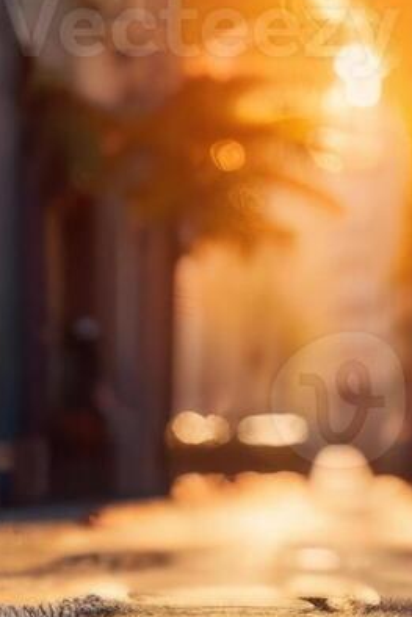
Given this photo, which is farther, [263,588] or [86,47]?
[86,47]

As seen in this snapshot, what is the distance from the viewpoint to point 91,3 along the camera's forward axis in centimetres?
3108

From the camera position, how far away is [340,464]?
5946 centimetres

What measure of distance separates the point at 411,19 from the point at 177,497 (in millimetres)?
17161

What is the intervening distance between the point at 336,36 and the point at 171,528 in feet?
16.7

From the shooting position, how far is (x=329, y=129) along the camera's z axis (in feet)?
97.5

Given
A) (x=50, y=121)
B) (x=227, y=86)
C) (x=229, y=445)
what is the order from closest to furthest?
(x=50, y=121) → (x=227, y=86) → (x=229, y=445)

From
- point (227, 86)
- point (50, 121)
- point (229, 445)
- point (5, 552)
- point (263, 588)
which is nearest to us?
point (263, 588)

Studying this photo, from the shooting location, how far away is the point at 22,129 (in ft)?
81.1

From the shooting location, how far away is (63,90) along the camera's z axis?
24951 millimetres

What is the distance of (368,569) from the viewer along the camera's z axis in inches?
482

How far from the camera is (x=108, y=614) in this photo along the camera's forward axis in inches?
310

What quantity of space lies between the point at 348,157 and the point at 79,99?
6546 millimetres

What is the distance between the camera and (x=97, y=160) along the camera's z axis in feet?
83.6

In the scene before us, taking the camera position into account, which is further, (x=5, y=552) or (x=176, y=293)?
(x=176, y=293)

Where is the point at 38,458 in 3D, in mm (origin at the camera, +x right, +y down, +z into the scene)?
(-1705, 1521, 25297)

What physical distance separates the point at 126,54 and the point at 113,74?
50 cm

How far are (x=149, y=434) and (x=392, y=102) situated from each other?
12804 millimetres

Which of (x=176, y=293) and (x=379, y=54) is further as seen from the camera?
(x=176, y=293)

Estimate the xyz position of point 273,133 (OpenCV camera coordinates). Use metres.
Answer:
(0.79, -2.04, 29.22)

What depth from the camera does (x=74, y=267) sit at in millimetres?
30020

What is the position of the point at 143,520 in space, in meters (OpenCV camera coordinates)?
(-0.53, 1.79, 20.95)

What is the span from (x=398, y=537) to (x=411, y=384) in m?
25.8
